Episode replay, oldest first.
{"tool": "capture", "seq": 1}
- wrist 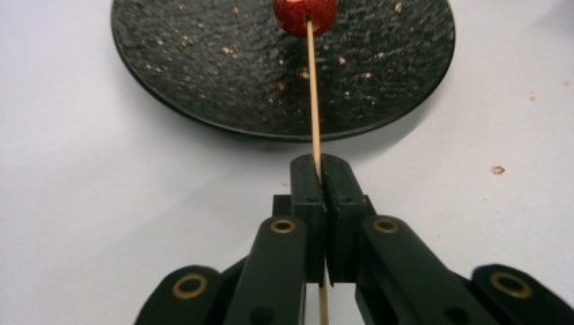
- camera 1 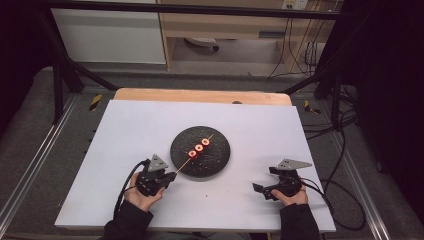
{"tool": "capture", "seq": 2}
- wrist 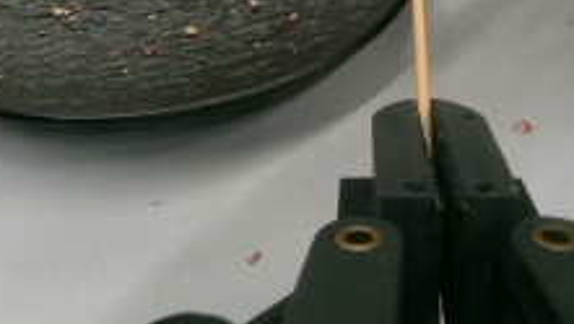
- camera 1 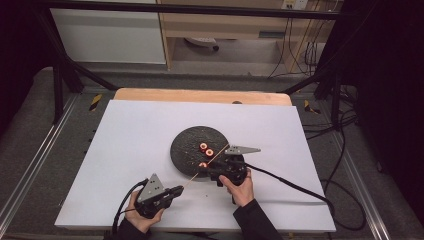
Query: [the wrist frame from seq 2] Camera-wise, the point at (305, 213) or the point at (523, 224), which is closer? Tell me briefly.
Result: Going with the point at (523, 224).
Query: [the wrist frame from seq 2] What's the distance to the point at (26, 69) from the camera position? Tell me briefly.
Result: Roughly 7.3 inches from the viewpoint.
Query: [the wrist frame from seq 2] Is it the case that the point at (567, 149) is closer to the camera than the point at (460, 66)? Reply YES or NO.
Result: YES.
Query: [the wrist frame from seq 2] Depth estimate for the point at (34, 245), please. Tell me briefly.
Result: I'd estimate 6.5 inches.
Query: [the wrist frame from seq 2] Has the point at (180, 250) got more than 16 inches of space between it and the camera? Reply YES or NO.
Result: NO.
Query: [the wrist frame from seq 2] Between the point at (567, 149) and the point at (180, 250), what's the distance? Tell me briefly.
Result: Best guess: 4.9 inches.
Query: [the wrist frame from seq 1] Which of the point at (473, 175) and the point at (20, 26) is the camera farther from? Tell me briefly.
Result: The point at (20, 26), it's more distant.
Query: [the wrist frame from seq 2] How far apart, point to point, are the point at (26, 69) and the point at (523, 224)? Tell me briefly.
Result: ~6.5 inches
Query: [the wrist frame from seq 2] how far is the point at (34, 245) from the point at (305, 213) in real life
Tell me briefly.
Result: I get 2.9 inches.
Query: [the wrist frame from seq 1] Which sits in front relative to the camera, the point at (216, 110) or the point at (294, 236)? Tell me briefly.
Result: The closer one is the point at (294, 236).
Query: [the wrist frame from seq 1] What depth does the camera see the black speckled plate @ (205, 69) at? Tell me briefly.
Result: I'd estimate 6.5 inches.
